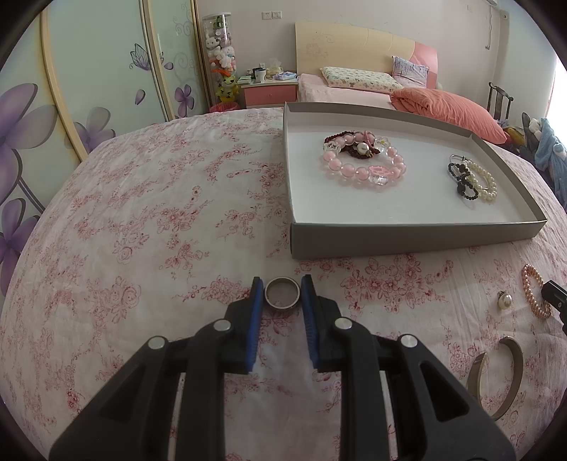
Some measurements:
Order the surface at x=425, y=138 and the surface at x=317, y=56 by distance to the camera: which is closest? Tell me briefly.
Answer: The surface at x=425, y=138, it seems.
From the camera, how far is the surface at x=387, y=361? Tell me briefly.
Answer: I'd say 0.065 m.
Find the real distance, not the image one, between the surface at x=387, y=361 and the surface at x=363, y=244. Tell me briefly.
Answer: It's about 0.074 m.
From where this photo was taken, how far away is the surface at x=363, y=244? Tell me briefly.
Answer: That's 0.126 m.
How much distance separates the camera from the surface at x=283, y=407? Tell me briefly.
Answer: Roughly 0.085 m.
